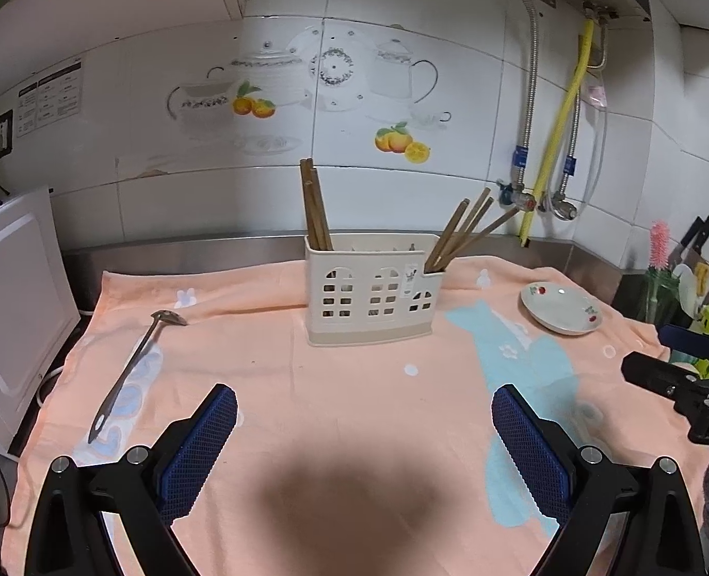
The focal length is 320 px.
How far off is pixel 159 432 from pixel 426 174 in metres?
0.550

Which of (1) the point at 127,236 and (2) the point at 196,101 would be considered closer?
(2) the point at 196,101

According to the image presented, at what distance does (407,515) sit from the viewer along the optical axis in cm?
22.9

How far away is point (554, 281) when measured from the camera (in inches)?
24.30

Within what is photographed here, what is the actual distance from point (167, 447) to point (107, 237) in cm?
53.8

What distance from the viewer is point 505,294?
605 millimetres

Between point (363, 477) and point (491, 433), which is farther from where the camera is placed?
point (491, 433)

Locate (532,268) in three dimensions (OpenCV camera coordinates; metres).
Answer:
(0.410, -0.047, 0.651)

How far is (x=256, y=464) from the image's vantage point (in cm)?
26.4

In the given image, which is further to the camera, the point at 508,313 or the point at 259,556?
the point at 508,313

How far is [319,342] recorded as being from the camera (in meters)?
0.438

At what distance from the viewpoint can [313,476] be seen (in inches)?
10.32

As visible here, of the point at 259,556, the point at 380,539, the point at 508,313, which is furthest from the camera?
the point at 508,313

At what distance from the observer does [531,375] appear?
1.330 ft

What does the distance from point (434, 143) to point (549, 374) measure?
421mm

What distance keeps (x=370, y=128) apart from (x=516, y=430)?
482mm

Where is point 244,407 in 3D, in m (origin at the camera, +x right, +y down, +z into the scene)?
(-0.125, 0.134, 0.327)

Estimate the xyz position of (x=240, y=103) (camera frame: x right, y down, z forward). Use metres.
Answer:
(-0.172, -0.276, 0.395)

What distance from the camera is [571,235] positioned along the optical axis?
0.669 meters

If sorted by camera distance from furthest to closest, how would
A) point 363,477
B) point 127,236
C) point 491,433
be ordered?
point 127,236 → point 491,433 → point 363,477

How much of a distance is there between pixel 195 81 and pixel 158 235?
25.8 centimetres

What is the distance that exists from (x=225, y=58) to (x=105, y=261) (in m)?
0.381

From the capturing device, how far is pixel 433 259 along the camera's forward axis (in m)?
0.398
